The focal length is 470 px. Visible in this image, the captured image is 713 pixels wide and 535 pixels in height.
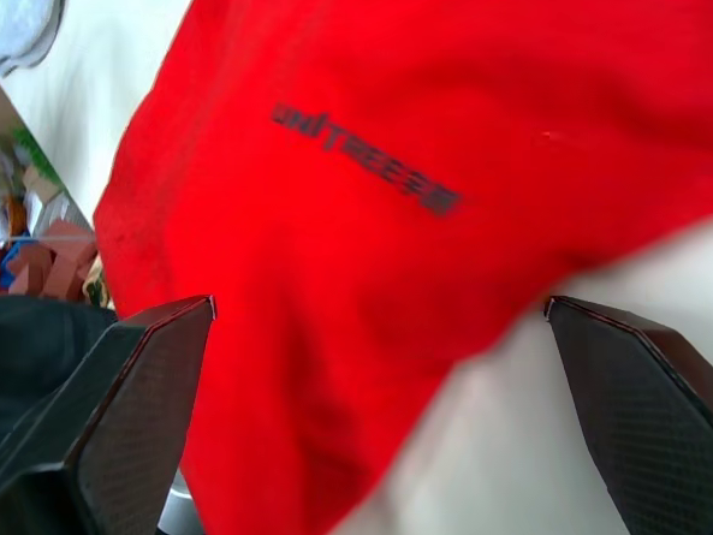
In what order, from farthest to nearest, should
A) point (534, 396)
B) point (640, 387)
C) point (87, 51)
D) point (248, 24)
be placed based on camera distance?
point (87, 51) > point (248, 24) > point (534, 396) > point (640, 387)

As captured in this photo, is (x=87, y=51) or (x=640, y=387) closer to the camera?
(x=640, y=387)

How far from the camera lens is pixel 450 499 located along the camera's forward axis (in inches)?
4.50

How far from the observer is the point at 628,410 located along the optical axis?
0.07 m

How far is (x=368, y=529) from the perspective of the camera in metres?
0.13

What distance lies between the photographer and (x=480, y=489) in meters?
0.11

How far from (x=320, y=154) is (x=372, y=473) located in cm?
9.0

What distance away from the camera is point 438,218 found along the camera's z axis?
0.11m

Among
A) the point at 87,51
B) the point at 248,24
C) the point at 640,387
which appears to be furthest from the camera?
the point at 87,51

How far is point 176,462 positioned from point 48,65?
0.52 meters

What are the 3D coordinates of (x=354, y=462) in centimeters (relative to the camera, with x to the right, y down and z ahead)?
(-0.1, 5.2, 12.6)

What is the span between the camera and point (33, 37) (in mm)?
464

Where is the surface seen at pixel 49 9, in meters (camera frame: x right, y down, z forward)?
(-0.292, -0.246, 0.439)

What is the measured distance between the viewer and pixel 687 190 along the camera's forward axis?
86mm

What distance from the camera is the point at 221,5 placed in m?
0.21

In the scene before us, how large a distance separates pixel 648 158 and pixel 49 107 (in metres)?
0.51

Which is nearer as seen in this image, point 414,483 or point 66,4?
point 414,483

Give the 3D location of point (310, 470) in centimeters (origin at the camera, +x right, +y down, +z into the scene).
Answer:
(-1.2, 5.6, 13.0)

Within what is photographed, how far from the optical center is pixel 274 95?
15.5 centimetres

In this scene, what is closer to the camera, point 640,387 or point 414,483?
point 640,387

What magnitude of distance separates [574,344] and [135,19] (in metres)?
0.35

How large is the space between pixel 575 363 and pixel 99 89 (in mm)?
385
